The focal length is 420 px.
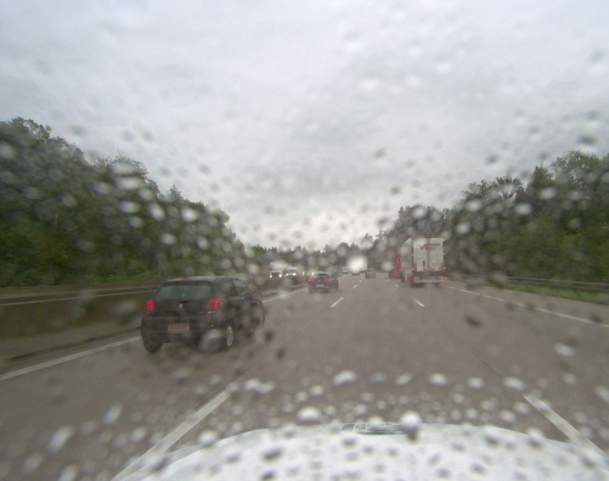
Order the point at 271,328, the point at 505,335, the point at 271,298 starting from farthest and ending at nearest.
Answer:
1. the point at 271,298
2. the point at 271,328
3. the point at 505,335

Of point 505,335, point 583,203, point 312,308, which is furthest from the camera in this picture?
point 583,203

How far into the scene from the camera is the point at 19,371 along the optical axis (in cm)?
741

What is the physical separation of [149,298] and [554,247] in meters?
29.2

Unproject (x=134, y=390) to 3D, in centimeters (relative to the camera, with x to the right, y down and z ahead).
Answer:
(-232, 209, 621)

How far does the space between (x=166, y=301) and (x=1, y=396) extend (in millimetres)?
2205

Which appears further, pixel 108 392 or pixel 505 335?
pixel 505 335

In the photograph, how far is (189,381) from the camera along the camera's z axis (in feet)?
20.8

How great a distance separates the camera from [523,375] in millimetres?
5248

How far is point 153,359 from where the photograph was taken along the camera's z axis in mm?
6501

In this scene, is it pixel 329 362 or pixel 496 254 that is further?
pixel 496 254

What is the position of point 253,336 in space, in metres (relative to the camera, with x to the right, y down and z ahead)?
(-1.13, 2.23, 10.01)

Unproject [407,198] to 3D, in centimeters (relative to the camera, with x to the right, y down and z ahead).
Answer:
(793, -309, 3080)

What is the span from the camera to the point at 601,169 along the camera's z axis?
179ft

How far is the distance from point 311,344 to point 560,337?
5.26 m

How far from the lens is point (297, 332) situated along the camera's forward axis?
10426 mm

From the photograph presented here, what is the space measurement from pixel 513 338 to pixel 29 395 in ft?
26.8

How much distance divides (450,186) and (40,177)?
8119 centimetres

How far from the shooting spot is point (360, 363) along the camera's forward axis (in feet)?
21.8

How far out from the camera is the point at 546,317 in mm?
11041

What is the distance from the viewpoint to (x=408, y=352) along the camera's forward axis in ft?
23.8

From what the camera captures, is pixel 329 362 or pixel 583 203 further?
pixel 583 203

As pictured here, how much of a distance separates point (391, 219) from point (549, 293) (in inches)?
537
